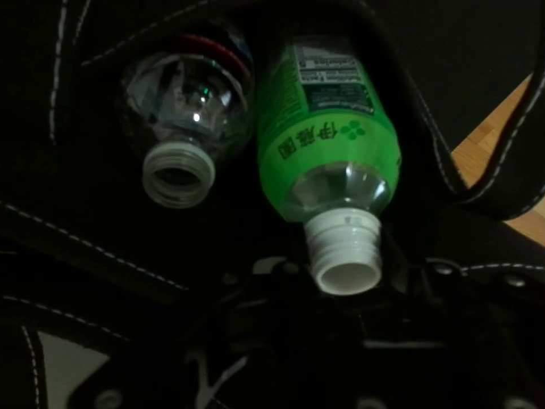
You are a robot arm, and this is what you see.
Relative to the camera, the spot at pixel [444, 264] sits at a depth of 13.0 cm.
Comparing how far the spot at pixel [16, 234] and the green bottle at pixel [330, 136] are from the camera, the nearer is the spot at pixel [16, 234].
The distance from the camera to the spot at pixel [269, 116] is 18.1 cm.
Between the spot at pixel [276, 95] and the spot at pixel [428, 36], the one closer to the camera is the spot at pixel [276, 95].
